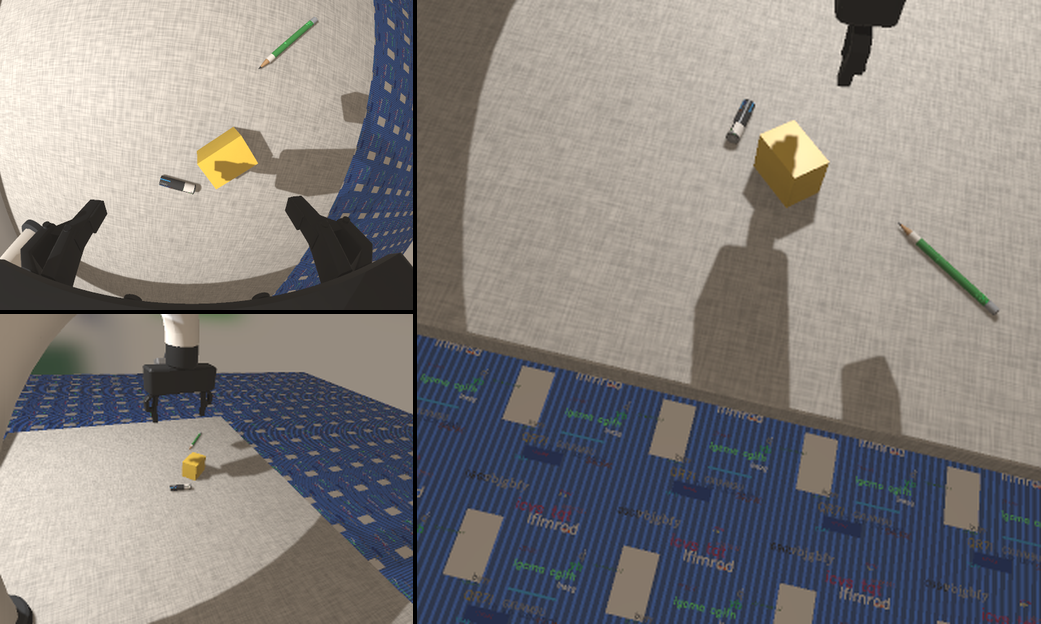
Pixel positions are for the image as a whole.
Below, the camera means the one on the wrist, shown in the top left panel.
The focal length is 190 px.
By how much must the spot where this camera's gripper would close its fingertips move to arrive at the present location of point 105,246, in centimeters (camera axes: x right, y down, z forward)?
(-19.0, 15.1, 21.1)

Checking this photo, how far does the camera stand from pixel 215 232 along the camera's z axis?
1.014 ft

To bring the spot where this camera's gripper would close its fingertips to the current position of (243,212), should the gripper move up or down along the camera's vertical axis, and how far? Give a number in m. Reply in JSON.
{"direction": "down", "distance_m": 0.060}

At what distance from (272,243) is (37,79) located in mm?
494

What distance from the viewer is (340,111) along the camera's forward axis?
0.247m

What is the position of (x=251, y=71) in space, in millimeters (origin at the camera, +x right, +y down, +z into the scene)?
(59, -104, 226)

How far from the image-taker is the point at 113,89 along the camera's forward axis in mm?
223

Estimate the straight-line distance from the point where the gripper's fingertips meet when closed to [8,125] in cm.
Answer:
38.7

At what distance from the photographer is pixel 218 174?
0.221m

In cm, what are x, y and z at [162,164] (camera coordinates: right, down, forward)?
(-6.1, 1.4, 26.3)

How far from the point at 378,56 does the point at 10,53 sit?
2.005 metres

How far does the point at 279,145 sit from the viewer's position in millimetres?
262

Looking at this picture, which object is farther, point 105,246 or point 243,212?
point 105,246

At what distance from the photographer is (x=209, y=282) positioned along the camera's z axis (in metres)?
0.363

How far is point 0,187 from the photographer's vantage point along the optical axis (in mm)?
264

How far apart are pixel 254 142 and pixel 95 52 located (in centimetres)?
24.7

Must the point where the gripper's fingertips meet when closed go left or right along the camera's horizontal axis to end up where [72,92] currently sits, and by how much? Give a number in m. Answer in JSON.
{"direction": "left", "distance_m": 0.181}

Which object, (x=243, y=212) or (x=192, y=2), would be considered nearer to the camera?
(x=192, y=2)

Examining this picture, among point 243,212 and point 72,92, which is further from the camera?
point 243,212

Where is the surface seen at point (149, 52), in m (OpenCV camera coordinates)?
(-0.068, -0.127, 0.211)

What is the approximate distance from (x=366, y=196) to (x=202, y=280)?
1.909 m

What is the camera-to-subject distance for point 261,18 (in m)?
0.201

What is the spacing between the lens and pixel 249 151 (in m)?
0.213

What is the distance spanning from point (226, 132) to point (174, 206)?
13.7 cm

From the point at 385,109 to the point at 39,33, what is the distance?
81.03 inches
